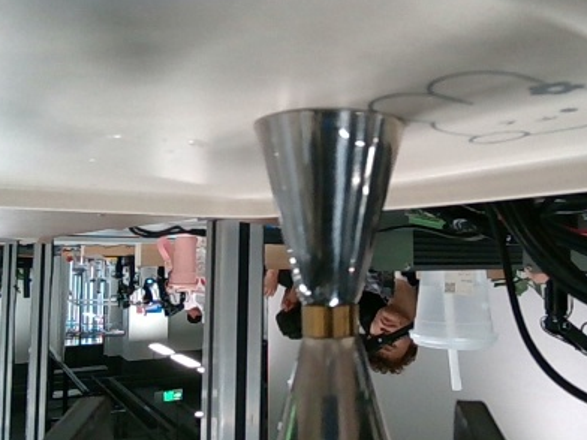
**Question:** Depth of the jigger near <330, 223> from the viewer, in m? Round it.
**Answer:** 0.15 m.

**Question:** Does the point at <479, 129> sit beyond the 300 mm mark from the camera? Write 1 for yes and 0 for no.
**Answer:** 0

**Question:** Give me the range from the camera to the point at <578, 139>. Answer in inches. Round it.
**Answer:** 7 in.

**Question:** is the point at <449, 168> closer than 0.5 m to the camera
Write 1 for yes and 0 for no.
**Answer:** 1

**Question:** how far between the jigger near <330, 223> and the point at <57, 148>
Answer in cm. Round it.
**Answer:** 11 cm.

